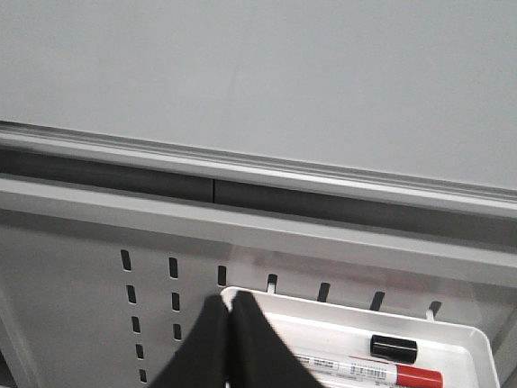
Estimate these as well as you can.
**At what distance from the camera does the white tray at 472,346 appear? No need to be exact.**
Approx. 34 cm

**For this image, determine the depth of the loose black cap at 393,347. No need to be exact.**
Approx. 34 cm

